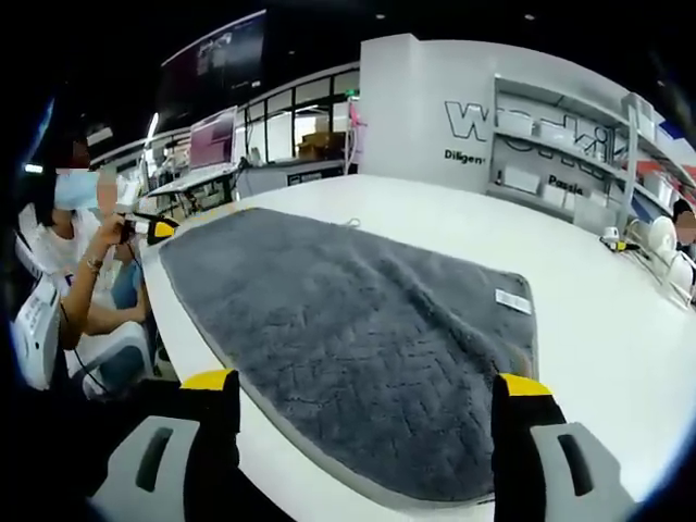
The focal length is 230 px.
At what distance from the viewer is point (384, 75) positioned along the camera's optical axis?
2210 millimetres

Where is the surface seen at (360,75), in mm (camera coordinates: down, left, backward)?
(-2710, -9, -2335)

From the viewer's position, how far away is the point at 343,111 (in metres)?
3.338

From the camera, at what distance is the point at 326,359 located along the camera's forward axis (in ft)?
0.593

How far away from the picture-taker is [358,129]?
258.0 centimetres

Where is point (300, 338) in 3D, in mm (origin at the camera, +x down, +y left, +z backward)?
(63, 54, -201)

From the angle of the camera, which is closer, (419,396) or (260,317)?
(419,396)

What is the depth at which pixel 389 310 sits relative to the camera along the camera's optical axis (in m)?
0.238

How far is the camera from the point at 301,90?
3.479 metres

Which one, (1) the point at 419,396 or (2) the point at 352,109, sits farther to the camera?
(2) the point at 352,109

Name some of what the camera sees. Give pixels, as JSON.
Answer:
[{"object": "white table", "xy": [609, 337]}]

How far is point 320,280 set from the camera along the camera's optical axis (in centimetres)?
28.9

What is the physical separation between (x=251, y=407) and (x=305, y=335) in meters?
0.085

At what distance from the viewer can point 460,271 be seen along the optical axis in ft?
1.024

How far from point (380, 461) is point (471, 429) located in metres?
0.066

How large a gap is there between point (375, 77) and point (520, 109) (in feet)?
6.217

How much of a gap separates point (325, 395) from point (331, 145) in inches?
135.48

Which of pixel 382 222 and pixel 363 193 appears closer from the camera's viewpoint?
pixel 382 222
